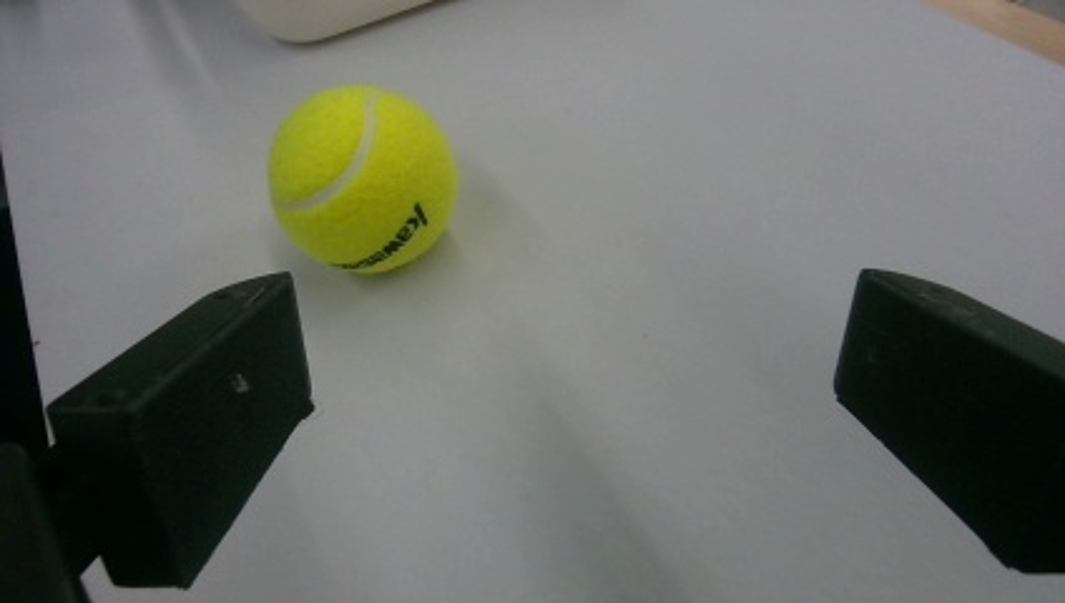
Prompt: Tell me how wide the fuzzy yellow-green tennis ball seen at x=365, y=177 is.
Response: 6.1 centimeters

